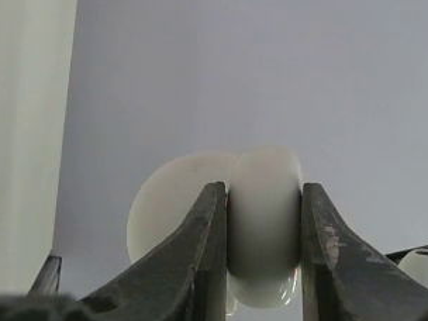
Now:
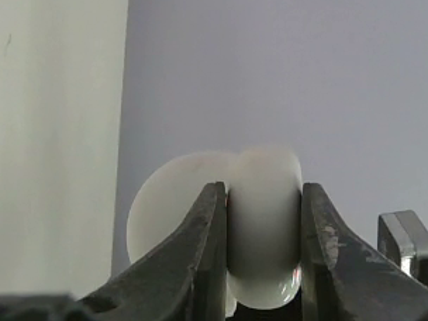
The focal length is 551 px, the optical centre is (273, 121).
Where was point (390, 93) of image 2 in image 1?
[348, 72]
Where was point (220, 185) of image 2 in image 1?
on the gripper
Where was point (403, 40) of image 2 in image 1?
[364, 19]
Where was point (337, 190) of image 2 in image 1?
hidden
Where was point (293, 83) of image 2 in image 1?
[251, 56]
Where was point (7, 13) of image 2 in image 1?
out of view
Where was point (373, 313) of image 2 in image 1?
on the gripper
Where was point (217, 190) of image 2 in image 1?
on the gripper
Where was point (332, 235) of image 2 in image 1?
on the gripper
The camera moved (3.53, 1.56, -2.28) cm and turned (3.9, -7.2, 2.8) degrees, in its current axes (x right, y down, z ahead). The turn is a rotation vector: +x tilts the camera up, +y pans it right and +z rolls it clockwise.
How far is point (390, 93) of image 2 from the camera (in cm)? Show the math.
Same point in image 1: (348, 72)
Lens distortion: small
With the camera's turn undone = (348, 72) rotated by (-3.9, 7.2, -2.8) degrees = (418, 104)
Parallax in x = 418 − 390 = 28 px
Pixels from centre = 418 − 273 = 145 px
Depth = (focal length × move right − pixels from centre × move ahead) ÷ parallax = (551 × 3.53 − 145 × (-2.28)) ÷ 28 = (1945.03 − (-330.6)) ÷ 28 = 2275.63 ÷ 28 = 81.3 cm
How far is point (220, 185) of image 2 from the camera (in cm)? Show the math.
Same point in image 1: it moves with the camera, so can't triangulate
Depth by eye ≈ 13.8 cm
